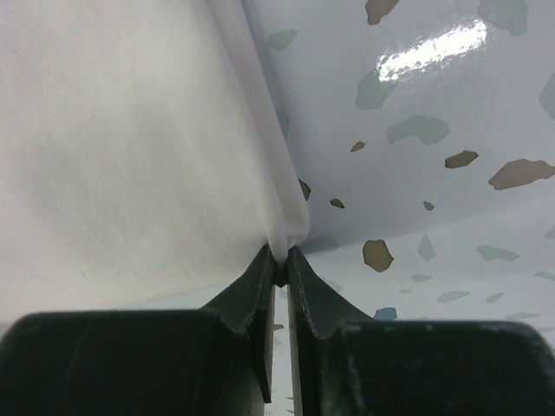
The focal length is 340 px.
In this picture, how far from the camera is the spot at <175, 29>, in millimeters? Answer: roughly 95 mm
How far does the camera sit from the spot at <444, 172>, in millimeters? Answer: roughly 120 mm
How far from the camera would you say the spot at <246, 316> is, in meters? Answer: roughly 0.07 m
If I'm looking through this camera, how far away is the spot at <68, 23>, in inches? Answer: roughly 4 in
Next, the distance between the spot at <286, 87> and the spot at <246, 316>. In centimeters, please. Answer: roughly 7 cm
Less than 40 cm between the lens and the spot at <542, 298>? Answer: yep
